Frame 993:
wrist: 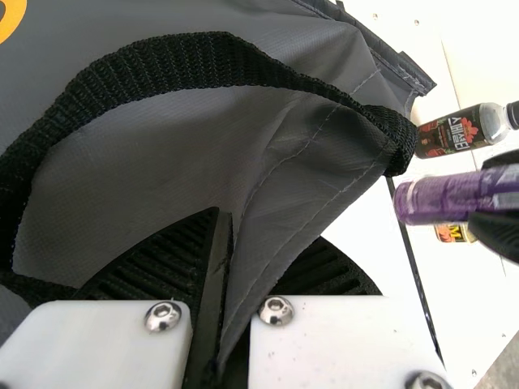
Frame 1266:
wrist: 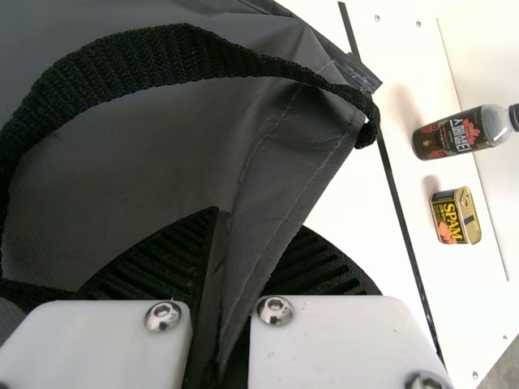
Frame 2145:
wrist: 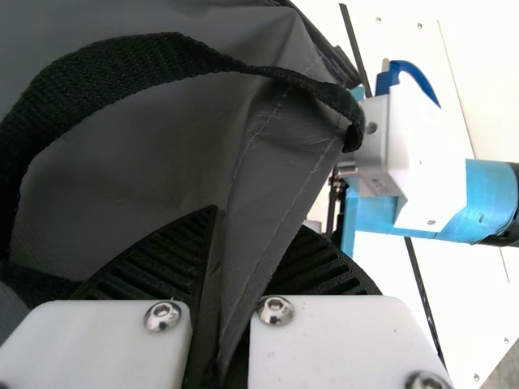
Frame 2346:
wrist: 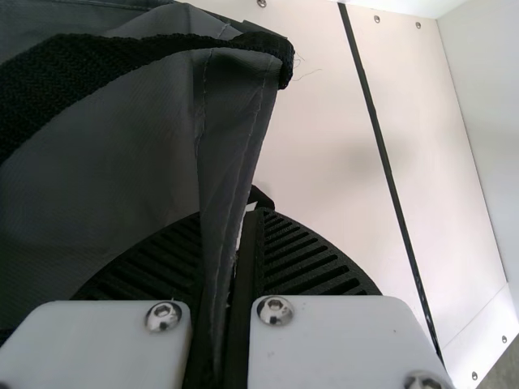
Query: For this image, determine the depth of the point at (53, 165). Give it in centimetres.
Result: 23
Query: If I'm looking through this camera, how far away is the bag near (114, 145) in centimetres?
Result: 25
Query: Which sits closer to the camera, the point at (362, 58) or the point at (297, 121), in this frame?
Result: point at (297, 121)
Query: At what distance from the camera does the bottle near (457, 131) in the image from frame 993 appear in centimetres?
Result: 49
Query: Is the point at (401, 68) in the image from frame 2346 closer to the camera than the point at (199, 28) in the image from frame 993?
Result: nope
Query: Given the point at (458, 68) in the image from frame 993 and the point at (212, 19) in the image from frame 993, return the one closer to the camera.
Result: point at (212, 19) in the image from frame 993
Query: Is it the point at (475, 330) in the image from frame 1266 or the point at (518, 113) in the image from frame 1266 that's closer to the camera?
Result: point at (518, 113) in the image from frame 1266
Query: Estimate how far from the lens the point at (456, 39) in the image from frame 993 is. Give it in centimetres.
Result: 65
